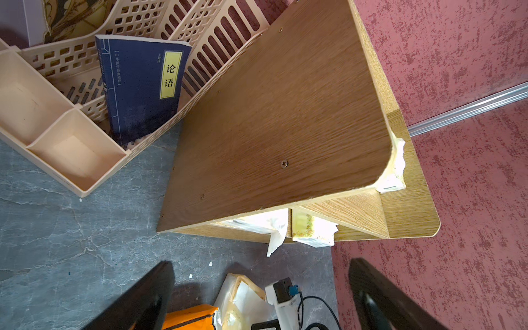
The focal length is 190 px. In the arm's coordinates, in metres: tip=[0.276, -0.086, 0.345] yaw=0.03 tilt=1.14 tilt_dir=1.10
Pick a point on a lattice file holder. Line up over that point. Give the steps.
Lattice file holder: at (52, 94)
Spot straight below the gripper: (116, 263)
Error right in the image ≈ -0.141 m
Error up in the image ≈ 0.191 m
Image right, in the arm's axes = (cos(yaw), sin(yaw)) = (cos(0.03), sin(0.03)) = (1.000, 0.030)
Image up, in the arm's axes = (-sin(yaw), cos(yaw)) = (-0.030, 1.000)
Move = error right × image right + error up × image up = -0.141 × (1.000, 0.030) + 0.191 × (-0.030, 1.000) = (-0.147, 0.187) m
Goal = tip + move = (0.276, -0.086) + (-0.147, 0.187) = (0.129, 0.101) m
Length of the move = √((-0.147)² + 0.187²) = 0.238 m
Lined up before the move (within 0.02 m)? 0.238 ≥ 0.02, so no
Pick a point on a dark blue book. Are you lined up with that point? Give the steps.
Dark blue book: at (142, 63)
Spot straight below the gripper: (116, 263)
Error right in the image ≈ -0.067 m (measured in the arm's xy plane; from this camera angle, the point appears right of the landing spot)
Error up in the image ≈ 0.258 m
Image right, in the arm's axes = (cos(yaw), sin(yaw)) = (cos(0.03), sin(0.03)) = (1.000, 0.030)
Image up, in the arm's axes = (-sin(yaw), cos(yaw)) = (-0.030, 1.000)
Move = error right × image right + error up × image up = -0.067 × (1.000, 0.030) + 0.258 × (-0.030, 1.000) = (-0.075, 0.256) m
Goal = tip + move = (0.276, -0.086) + (-0.075, 0.256) = (0.201, 0.170) m
Length of the move = √((-0.075)² + 0.256²) = 0.267 m
Lined up (within 0.02 m)? 0.267 ≥ 0.02, so no
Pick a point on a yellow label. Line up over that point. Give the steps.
Yellow label: at (173, 56)
Spot straight below the gripper: (116, 263)
Error right in the image ≈ -0.032 m (measured in the arm's xy plane; from this camera angle, the point appears right of the landing spot)
Error up in the image ≈ 0.294 m
Image right, in the arm's axes = (cos(yaw), sin(yaw)) = (cos(0.03), sin(0.03)) = (1.000, 0.030)
Image up, in the arm's axes = (-sin(yaw), cos(yaw)) = (-0.030, 1.000)
Move = error right × image right + error up × image up = -0.032 × (1.000, 0.030) + 0.294 × (-0.030, 1.000) = (-0.041, 0.293) m
Goal = tip + move = (0.276, -0.086) + (-0.041, 0.293) = (0.235, 0.207) m
Length of the move = √((-0.041)² + 0.293²) = 0.296 m
Lined up before the move (within 0.02 m)? 0.296 ≥ 0.02, so no
